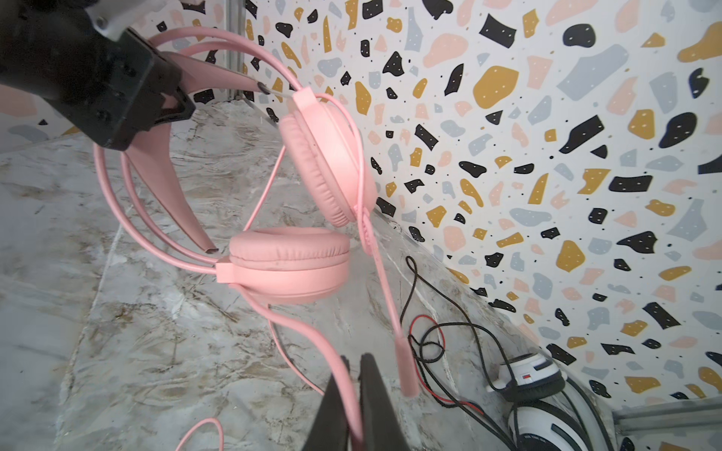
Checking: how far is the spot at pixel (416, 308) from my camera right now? Maybe 19.8 inches.
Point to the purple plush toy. I'd need a view that shows the purple plush toy, and this one doesn't.
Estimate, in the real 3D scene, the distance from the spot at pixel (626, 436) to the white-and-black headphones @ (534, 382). Approximately 14.7 inches.
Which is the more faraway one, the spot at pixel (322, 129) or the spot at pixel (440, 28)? That would be the spot at pixel (440, 28).
